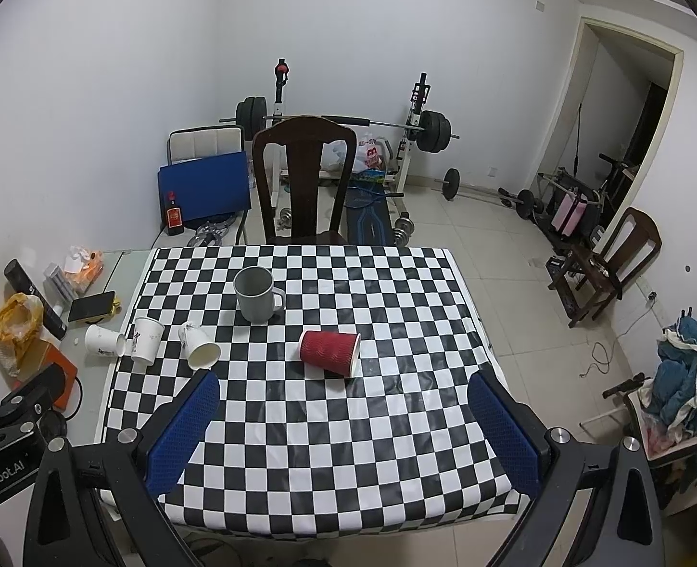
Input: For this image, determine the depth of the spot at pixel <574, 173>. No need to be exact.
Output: 97 in.
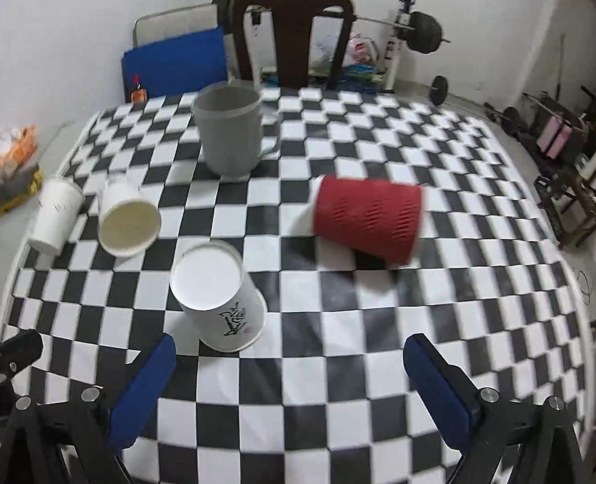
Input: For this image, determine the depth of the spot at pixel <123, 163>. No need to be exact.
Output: 14 in.
